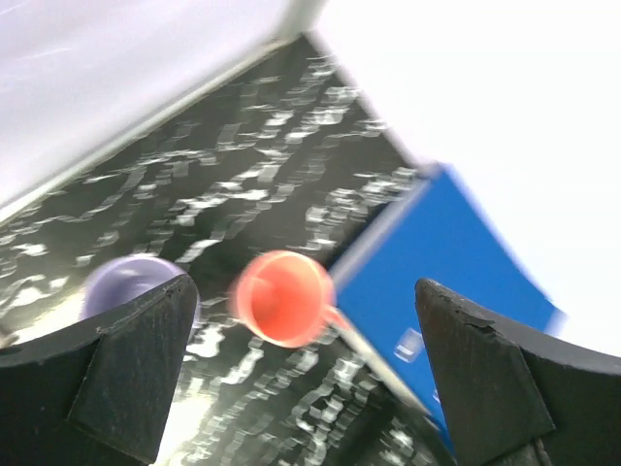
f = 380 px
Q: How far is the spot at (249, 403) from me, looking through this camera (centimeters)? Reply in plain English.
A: Along the camera's viewing axis, the spot at (249, 403) is 44.9 centimeters out.
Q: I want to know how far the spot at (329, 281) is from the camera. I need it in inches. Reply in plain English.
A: The distance from the camera to the spot at (329, 281) is 20.0 inches.
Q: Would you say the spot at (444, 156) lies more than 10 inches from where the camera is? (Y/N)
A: Y.
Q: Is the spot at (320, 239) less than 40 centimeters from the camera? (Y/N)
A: N.
